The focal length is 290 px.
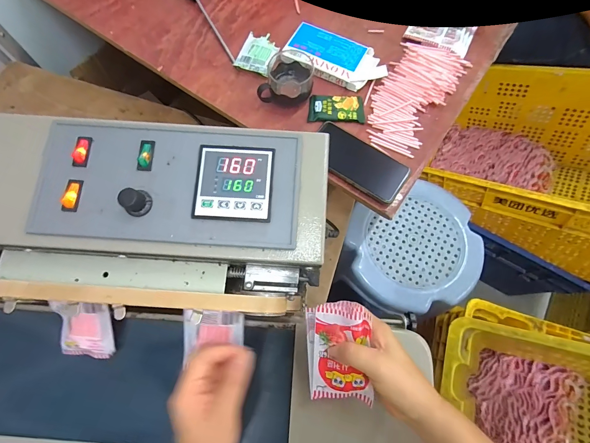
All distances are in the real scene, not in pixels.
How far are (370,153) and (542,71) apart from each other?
0.61 m

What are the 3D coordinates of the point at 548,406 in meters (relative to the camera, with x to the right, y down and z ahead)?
(0.468, 0.342, 0.541)

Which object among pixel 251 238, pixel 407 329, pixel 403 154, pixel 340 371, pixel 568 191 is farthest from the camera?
pixel 568 191

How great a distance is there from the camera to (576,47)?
70.1 cm

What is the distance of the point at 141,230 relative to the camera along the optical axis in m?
0.26

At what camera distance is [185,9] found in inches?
23.13

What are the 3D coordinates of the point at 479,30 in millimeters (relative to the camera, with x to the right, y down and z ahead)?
(358, -369, 567)

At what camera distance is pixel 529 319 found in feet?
1.90

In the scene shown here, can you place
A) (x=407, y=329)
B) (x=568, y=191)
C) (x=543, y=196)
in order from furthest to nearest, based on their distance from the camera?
(x=568, y=191) > (x=543, y=196) > (x=407, y=329)

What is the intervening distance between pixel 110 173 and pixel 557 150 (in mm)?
1117

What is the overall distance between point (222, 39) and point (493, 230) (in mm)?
779

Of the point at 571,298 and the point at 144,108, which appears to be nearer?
the point at 144,108

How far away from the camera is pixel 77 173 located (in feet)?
0.89

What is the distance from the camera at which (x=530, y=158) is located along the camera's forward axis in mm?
844

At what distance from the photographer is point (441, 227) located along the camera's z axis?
65.7cm

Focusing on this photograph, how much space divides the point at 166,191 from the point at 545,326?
2.347 ft

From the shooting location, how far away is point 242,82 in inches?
20.90

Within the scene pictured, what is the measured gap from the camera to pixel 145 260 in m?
0.29

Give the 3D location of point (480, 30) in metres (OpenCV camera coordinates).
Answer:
(0.360, -0.370, 0.569)

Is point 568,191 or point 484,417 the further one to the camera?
point 568,191

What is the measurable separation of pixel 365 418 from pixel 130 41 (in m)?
0.73

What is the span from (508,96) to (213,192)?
926 mm

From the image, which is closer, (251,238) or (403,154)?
(251,238)
